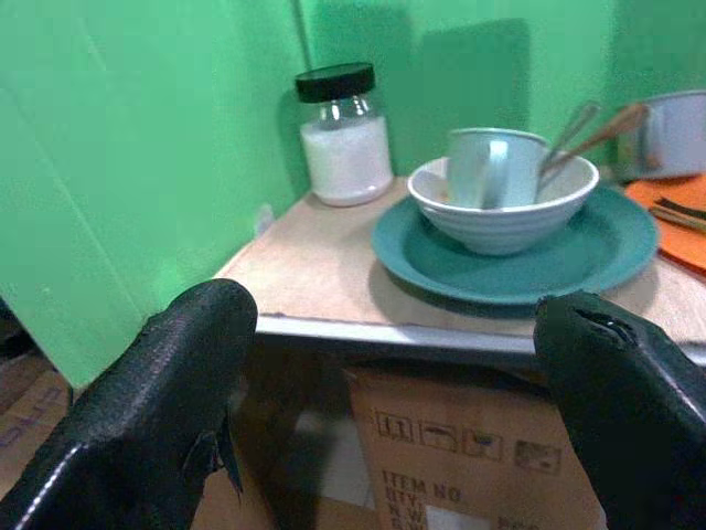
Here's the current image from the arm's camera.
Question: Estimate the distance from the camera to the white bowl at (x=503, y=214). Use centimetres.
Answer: 32.2 centimetres

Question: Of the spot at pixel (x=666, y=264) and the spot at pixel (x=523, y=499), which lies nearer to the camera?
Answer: The spot at pixel (x=666, y=264)

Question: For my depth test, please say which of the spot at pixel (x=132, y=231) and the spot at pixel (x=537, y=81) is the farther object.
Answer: The spot at pixel (x=537, y=81)

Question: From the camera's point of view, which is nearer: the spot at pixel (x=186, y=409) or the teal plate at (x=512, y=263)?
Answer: The spot at pixel (x=186, y=409)

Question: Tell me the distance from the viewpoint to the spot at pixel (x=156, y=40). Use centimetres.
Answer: 37.0 centimetres

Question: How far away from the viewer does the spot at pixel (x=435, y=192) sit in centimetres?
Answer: 40.7 centimetres

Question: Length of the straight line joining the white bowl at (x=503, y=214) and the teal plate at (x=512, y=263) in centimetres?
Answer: 6.7 centimetres

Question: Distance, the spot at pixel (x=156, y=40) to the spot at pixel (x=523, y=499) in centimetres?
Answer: 64.8 centimetres

